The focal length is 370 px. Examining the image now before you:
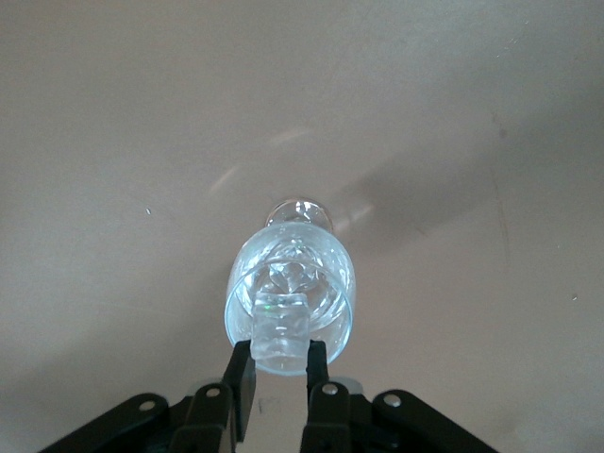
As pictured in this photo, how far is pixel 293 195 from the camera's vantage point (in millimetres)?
362

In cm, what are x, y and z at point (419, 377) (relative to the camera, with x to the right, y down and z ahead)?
(12.8, 16.6, 40.3)

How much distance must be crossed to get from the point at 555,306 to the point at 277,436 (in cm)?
33.9

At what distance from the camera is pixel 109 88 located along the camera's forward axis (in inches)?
13.54

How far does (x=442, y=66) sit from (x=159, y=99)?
0.27m

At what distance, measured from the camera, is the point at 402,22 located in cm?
32.8

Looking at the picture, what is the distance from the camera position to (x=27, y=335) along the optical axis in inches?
15.76

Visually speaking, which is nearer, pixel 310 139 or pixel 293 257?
pixel 293 257

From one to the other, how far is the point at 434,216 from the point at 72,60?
37.8 cm

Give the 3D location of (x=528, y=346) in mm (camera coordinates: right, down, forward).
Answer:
(243, 129, 393)

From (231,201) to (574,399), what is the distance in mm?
436

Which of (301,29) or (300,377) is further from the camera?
(300,377)

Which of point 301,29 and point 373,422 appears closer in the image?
point 373,422

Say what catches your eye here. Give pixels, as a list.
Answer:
- clear stemmed glass [326, 283]

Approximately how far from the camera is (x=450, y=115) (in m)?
0.34

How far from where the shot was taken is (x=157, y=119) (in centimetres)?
34.9

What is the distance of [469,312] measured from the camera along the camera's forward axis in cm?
38.6

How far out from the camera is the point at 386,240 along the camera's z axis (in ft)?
1.22
